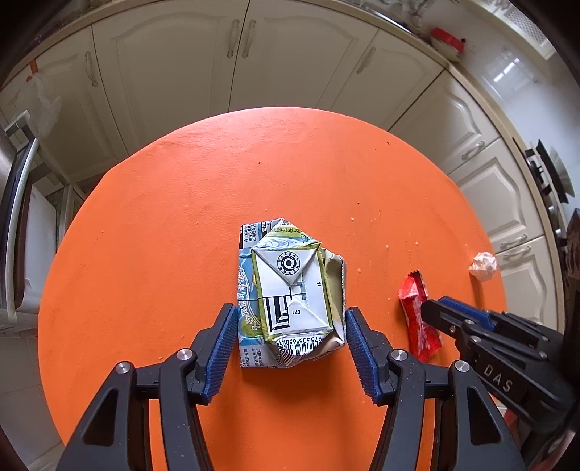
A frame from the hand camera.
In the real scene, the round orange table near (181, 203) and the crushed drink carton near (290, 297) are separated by ten centimetres, point to point.
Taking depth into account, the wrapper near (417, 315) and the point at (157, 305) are eighteen centimetres apart.
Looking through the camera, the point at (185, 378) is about six centimetres away.
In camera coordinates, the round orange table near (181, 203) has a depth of fourteen centimetres.
